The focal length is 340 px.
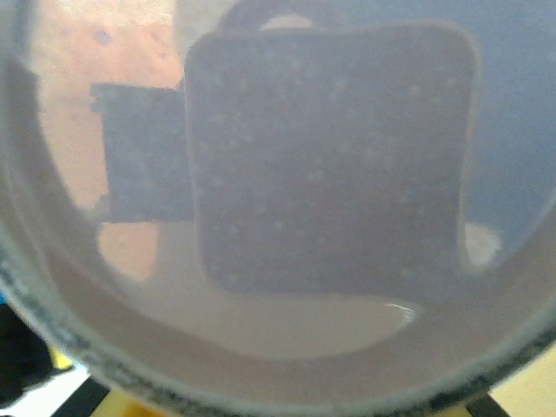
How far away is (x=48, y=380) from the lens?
0.240m

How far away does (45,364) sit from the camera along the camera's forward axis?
0.774 feet

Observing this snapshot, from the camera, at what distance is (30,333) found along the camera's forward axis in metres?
0.242
